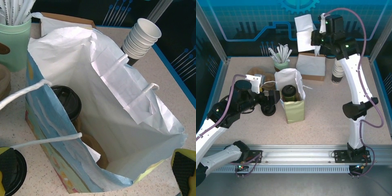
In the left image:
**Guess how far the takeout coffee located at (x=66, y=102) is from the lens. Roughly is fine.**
323 millimeters

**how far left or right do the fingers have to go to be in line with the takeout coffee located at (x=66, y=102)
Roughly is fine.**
53 millimeters to the left

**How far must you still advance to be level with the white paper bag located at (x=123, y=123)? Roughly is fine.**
171 millimeters

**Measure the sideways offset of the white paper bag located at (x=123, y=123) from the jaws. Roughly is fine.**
55 millimeters to the right

